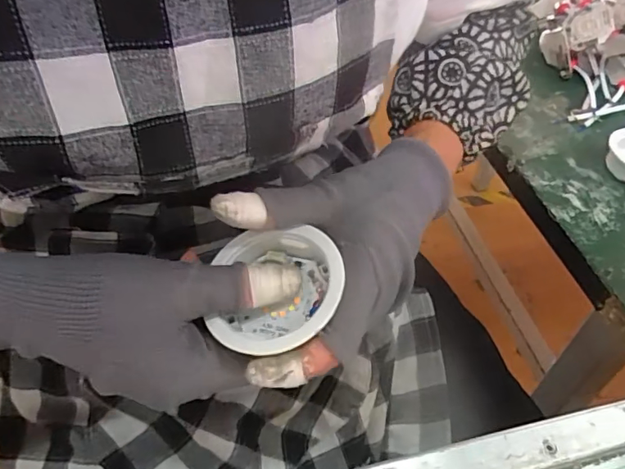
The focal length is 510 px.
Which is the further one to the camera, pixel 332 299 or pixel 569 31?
pixel 569 31

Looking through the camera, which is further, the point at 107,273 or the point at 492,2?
the point at 492,2

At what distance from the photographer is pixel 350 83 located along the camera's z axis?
0.271 metres

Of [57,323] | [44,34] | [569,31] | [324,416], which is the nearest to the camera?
[44,34]

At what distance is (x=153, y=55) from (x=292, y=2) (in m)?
0.064

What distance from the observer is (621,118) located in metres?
0.544

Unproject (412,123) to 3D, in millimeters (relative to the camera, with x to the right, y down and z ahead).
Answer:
(66, -73, 331)

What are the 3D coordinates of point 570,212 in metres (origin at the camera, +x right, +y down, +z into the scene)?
(0.220, -0.018, 0.425)

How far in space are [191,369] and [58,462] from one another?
8.23 inches

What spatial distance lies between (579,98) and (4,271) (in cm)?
56.7

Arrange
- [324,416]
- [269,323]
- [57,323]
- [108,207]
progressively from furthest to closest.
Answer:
[324,416] → [108,207] → [269,323] → [57,323]

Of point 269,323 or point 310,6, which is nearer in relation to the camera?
point 310,6

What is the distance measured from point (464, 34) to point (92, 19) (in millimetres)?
251

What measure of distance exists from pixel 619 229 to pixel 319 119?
0.296 metres

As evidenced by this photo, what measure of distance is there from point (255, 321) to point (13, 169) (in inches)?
5.06

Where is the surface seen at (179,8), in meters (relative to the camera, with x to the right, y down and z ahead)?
(-0.053, -0.091, 0.206)

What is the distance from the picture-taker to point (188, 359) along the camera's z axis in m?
0.231

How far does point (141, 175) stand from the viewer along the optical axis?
9.40 inches

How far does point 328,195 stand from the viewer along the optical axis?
26.8 cm

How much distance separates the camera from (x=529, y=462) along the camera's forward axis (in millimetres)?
251

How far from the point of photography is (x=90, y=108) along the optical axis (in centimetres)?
21.2

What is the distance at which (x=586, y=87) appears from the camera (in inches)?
21.82

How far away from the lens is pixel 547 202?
43.7cm
